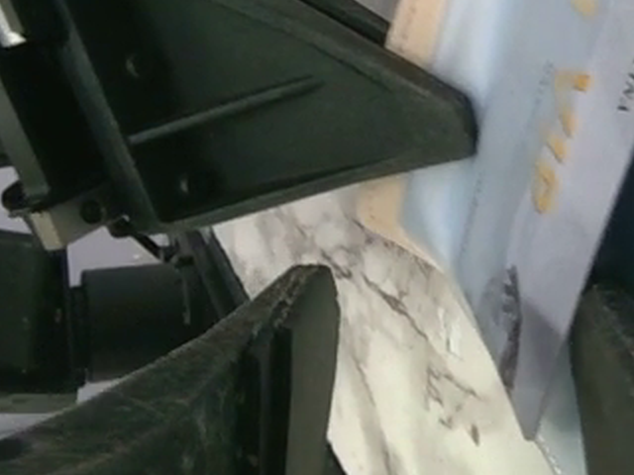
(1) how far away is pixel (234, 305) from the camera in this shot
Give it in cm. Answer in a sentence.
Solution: The camera is 46.0 cm from pixel (234, 305).
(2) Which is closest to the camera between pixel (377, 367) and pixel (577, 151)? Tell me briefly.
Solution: Pixel (577, 151), it seems.
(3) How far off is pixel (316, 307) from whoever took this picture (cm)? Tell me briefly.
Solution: Maybe 13.4 cm.
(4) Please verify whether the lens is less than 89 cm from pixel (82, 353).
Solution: yes
